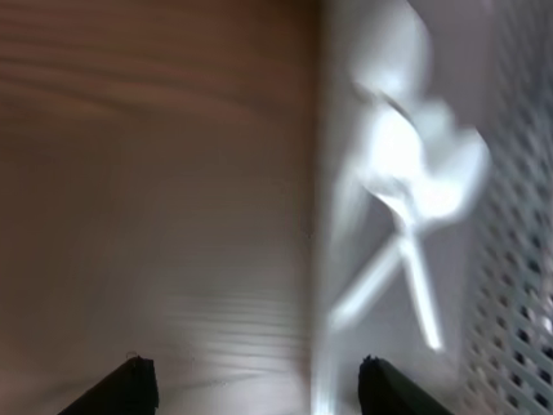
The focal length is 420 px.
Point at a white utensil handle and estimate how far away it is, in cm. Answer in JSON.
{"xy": [422, 290], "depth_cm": 28.9}
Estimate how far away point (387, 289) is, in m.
0.289
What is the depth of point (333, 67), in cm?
26.5
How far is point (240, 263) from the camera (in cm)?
28.7
